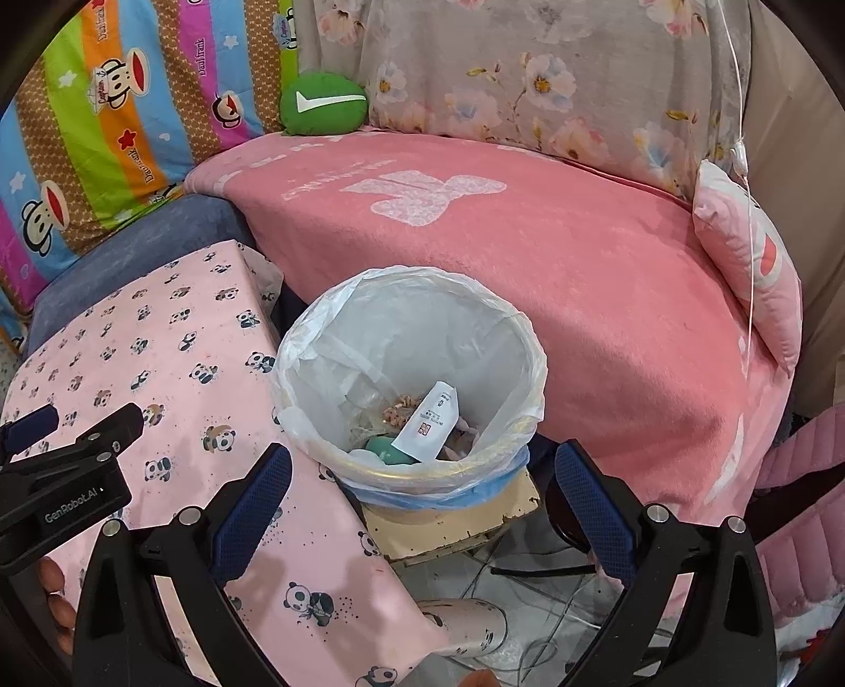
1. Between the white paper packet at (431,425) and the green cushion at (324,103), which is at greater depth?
The green cushion.
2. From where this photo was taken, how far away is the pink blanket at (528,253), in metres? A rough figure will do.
0.39 metres.
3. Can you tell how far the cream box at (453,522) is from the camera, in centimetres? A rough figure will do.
43 centimetres.
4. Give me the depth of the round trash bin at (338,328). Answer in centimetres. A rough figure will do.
36 centimetres.
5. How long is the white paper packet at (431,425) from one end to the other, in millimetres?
106 millimetres.
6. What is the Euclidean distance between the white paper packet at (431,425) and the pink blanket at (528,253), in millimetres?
254 millimetres.
